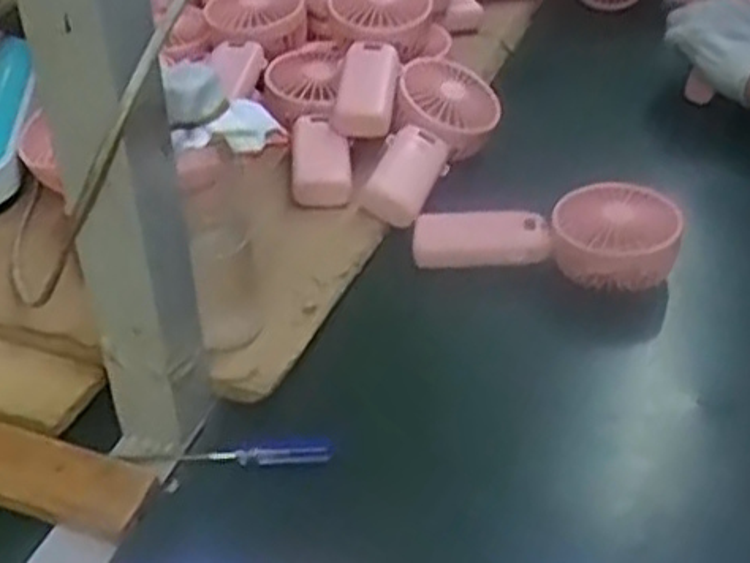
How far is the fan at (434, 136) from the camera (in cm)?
75.4
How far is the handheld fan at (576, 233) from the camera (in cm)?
69.2
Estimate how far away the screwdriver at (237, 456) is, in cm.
55.0
